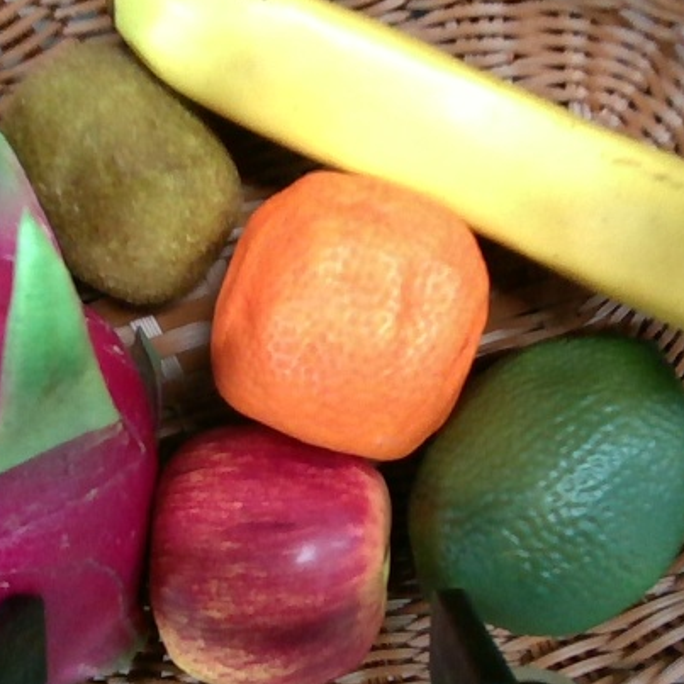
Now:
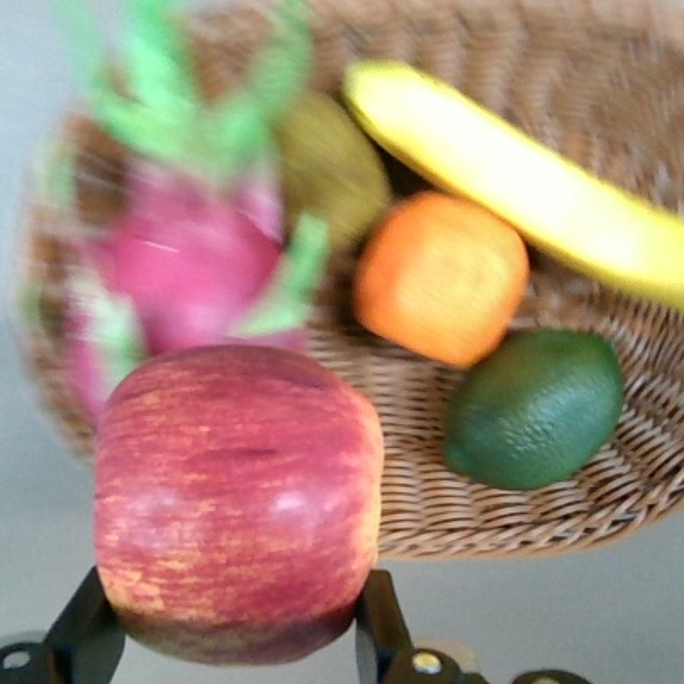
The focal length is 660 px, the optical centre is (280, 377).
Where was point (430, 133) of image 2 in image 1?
[265, 52]
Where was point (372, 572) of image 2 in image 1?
on the gripper
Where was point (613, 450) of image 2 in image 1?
out of view
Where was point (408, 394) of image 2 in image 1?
hidden
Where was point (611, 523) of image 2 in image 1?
out of view
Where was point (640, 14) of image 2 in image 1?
out of view
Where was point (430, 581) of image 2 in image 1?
out of view
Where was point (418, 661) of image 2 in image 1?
on the gripper
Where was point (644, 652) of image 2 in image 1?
out of view
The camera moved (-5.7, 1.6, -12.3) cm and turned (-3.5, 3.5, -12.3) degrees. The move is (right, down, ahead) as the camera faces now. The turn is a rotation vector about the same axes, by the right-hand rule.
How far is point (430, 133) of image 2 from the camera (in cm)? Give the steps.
Match in image 1: (265, 52)
Lens distortion: small
With the camera's turn undone = (265, 52) rotated by (3.5, -3.5, 12.3) degrees = (300, 1)
Parallax in y = 1 - 133 = -132 px
Pixels from centre = 1 - 377 = -376 px
Depth = (focal length × move down - pixels from centre × move ahead) / parallax = (660 × 1.6 - (-376) × (-12.3)) / (-132) = (1056 - 4624.8) / (-132) = -3568.8 / (-132) = 27.0 cm
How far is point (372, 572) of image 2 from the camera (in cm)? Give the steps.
Match in image 1: it moves with the camera, so can't triangulate
Depth ≈ 15.5 cm
